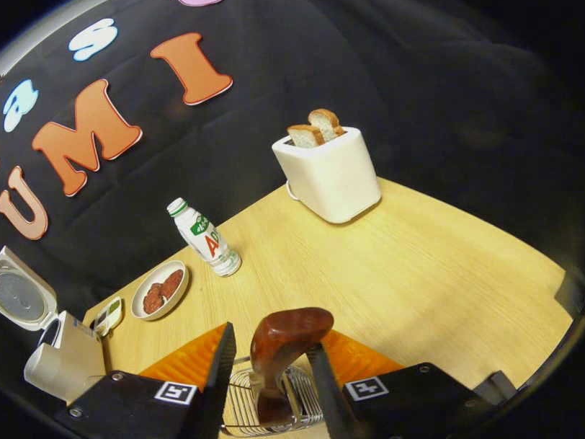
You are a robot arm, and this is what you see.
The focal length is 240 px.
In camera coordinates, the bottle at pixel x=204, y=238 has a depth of 40.4 cm.
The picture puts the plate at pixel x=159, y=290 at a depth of 49.2 cm.
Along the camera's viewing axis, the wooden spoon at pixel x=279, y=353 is 10.0 cm out.
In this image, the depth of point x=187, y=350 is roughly 9.8 cm.
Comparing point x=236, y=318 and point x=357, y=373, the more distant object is point x=236, y=318.
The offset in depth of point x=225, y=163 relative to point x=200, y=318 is 32.6 cm.
